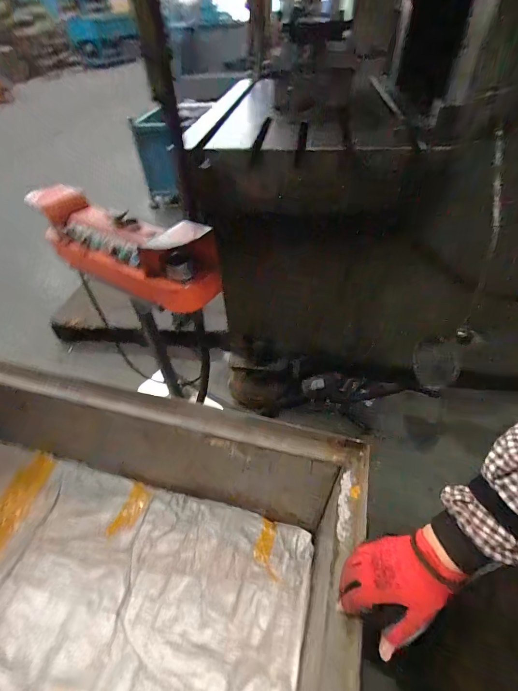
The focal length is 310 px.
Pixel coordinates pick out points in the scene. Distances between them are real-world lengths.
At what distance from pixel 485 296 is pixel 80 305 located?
1686 mm

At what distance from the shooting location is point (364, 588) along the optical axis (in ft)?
1.22

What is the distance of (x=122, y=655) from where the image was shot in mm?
741

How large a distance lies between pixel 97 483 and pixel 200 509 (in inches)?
13.45

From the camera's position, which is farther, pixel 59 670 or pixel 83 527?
pixel 83 527

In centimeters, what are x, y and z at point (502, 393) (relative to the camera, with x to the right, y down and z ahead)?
(91.4, 18.0, 117.4)

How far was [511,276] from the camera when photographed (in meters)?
0.86

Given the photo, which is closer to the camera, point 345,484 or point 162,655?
point 345,484

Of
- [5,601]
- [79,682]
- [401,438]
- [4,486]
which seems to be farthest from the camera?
[401,438]

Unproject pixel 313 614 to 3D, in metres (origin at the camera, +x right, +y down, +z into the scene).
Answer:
(0.118, 0.581, 0.675)

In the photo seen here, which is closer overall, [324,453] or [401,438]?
[324,453]

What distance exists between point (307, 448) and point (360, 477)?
4.01 inches

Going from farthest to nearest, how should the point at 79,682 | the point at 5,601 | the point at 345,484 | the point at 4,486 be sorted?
1. the point at 4,486
2. the point at 5,601
3. the point at 79,682
4. the point at 345,484

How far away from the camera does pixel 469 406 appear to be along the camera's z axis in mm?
1236

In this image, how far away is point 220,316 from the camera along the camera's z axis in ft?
4.53

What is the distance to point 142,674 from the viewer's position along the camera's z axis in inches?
28.36

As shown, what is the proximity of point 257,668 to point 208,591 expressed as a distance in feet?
0.62

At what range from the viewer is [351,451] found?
22.67 inches

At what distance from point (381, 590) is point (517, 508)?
17.3cm

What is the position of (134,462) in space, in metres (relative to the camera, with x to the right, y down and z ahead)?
(-0.322, 0.302, 0.809)

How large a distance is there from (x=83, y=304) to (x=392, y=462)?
5.111 ft

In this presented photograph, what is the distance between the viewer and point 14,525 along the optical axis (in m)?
0.93

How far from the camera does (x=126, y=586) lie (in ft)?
2.70
